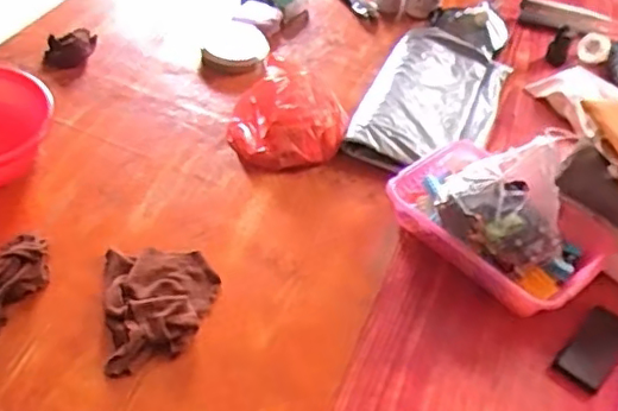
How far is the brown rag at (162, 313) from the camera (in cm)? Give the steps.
Endpoints: (114, 250), (114, 377)
Actual span ≈ 18.3 cm
Apparent span = 377 − 250 = 127 px
Focal length ≈ 690 px
Depth = focal length × actual span / apparent span = 690 × 18.3 / 127 = 99.4 cm
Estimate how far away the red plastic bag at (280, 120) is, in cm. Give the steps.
Endpoints: (309, 71), (250, 166)
Actual span ≈ 21.1 cm
Apparent span = √((309 − 250)² + (166 − 71)²) = 112 px
Depth = focal length × actual span / apparent span = 690 × 21.1 / 112 = 130.0 cm
